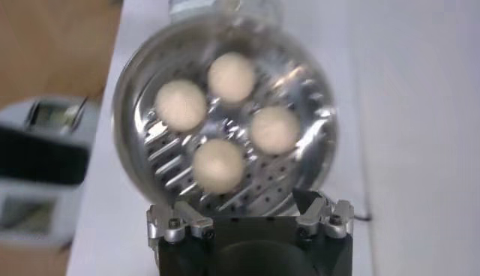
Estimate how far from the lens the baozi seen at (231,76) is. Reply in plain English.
37.4 centimetres.
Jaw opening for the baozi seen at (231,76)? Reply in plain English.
About 7.5 centimetres.
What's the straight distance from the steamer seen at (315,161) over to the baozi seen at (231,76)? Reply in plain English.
Close to 17.6 centimetres.
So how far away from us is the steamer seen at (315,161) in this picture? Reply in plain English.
Depth: 35.3 centimetres.
